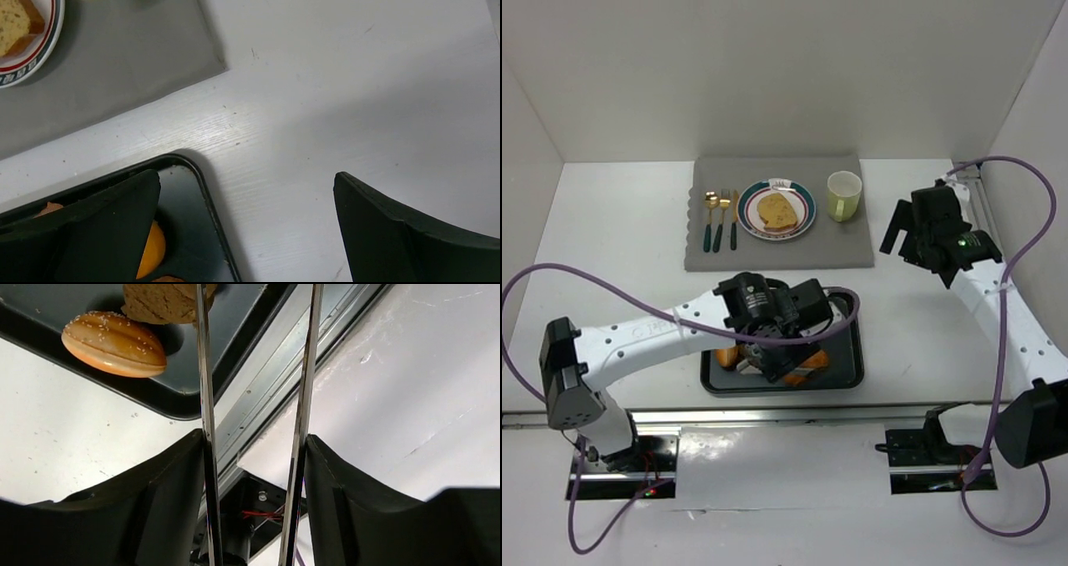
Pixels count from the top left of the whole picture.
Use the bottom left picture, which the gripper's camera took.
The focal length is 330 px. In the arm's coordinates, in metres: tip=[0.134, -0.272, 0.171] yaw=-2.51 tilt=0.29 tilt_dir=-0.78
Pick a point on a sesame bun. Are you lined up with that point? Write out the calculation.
Sesame bun: pixel (113, 345)
Where the gripper would land: (268, 326)
Gap right in the image ≈ -0.120 m
Gap up in the image ≈ -0.010 m
Image right, in the arm's axes = (cos(yaw), sin(yaw)) = (cos(-2.51), sin(-2.51)) = (-0.807, -0.590)
Image up, in the arm's axes = (-sin(yaw), cos(yaw)) = (0.590, -0.807)
Move = gap right · image right + gap up · image up = -0.120 · (-0.807, -0.590) + (-0.010) · (0.590, -0.807) = (0.091, 0.079) m
Goal = tip + move = (0.134, -0.272) + (0.091, 0.079) = (0.225, -0.193) m
Distance to move = √(0.091² + 0.079²) = 0.121 m
Lined up (within 0.02 m)? 0.121 ≥ 0.02, so no
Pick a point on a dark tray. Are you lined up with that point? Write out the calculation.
Dark tray: pixel (179, 405)
Where the gripper would land: (268, 326)
Gap right in the image ≈ -0.089 m
Gap up in the image ≈ -0.090 m
Image right, in the arm's axes = (cos(yaw), sin(yaw)) = (cos(-2.51), sin(-2.51)) = (-0.807, -0.590)
Image up, in the arm's axes = (-sin(yaw), cos(yaw)) = (0.590, -0.807)
Move = gap right · image right + gap up · image up = -0.089 · (-0.807, -0.590) + (-0.090) · (0.590, -0.807) = (0.019, 0.125) m
Goal = tip + move = (0.134, -0.272) + (0.019, 0.125) = (0.153, -0.147) m
Distance to move = √(0.019² + 0.125²) = 0.126 m
Lined up (within 0.02 m)? 0.126 ≥ 0.02, so no
